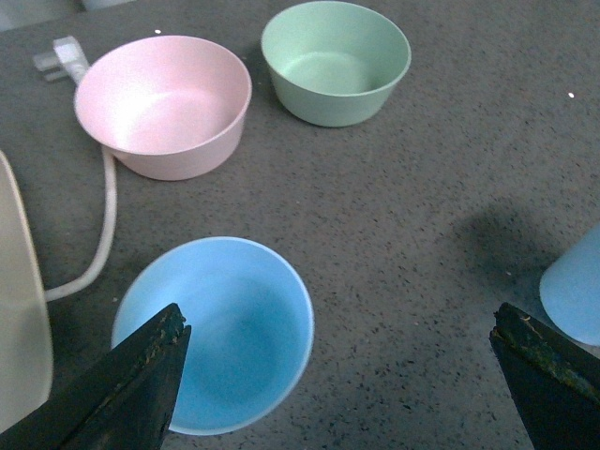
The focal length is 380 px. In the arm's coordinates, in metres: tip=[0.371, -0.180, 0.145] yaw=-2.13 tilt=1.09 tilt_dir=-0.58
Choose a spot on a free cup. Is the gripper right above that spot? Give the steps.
Free cup: pixel (338, 56)
Where the gripper would land: (313, 358)
Error right in the picture ≈ 0.033 m
Error up in the picture ≈ 0.294 m
Picture right, in the arm's axes = (cos(yaw), sin(yaw)) = (cos(-2.13), sin(-2.13)) = (-0.531, -0.848)
Picture up, in the arm's axes = (-sin(yaw), cos(yaw)) = (0.848, -0.531)
Move = error right · picture right + error up · picture up = 0.033 · (-0.531, -0.848) + 0.294 · (0.848, -0.531) = (0.232, -0.184) m
Goal = tip + move = (0.371, -0.180) + (0.232, -0.184) = (0.603, -0.364) m
Distance to move = √(0.232² + (-0.184)²) = 0.296 m
Lined up (within 0.02 m)? 0.296 ≥ 0.02, so no
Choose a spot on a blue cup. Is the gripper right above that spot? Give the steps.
Blue cup: pixel (226, 369)
Where the gripper would land: (313, 358)
Error right in the picture ≈ -0.043 m
Error up in the picture ≈ 0.011 m (measured parallel to the ground, though from here the point appears below the landing spot)
Picture right, in the arm's axes = (cos(yaw), sin(yaw)) = (cos(-2.13), sin(-2.13)) = (-0.531, -0.848)
Picture up, in the arm's axes = (-sin(yaw), cos(yaw)) = (0.848, -0.531)
Move = error right · picture right + error up · picture up = -0.043 · (-0.531, -0.848) + 0.011 · (0.848, -0.531) = (0.032, 0.031) m
Goal = tip + move = (0.371, -0.180) + (0.032, 0.031) = (0.403, -0.149) m
Distance to move = √(0.032² + 0.031²) = 0.045 m
Lined up (within 0.02 m)? 0.045 ≥ 0.02, so no
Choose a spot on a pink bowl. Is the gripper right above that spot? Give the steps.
Pink bowl: pixel (163, 100)
Where the gripper would land: (313, 358)
Error right in the picture ≈ -0.117 m
Error up in the picture ≈ 0.219 m
Picture right, in the arm's axes = (cos(yaw), sin(yaw)) = (cos(-2.13), sin(-2.13)) = (-0.531, -0.848)
Picture up, in the arm's axes = (-sin(yaw), cos(yaw)) = (0.848, -0.531)
Move = error right · picture right + error up · picture up = -0.117 · (-0.531, -0.848) + 0.219 · (0.848, -0.531) = (0.248, -0.017) m
Goal = tip + move = (0.371, -0.180) + (0.248, -0.017) = (0.619, -0.197) m
Distance to move = √(0.248² + (-0.017)²) = 0.249 m
Lined up (within 0.02 m)? 0.249 ≥ 0.02, so no
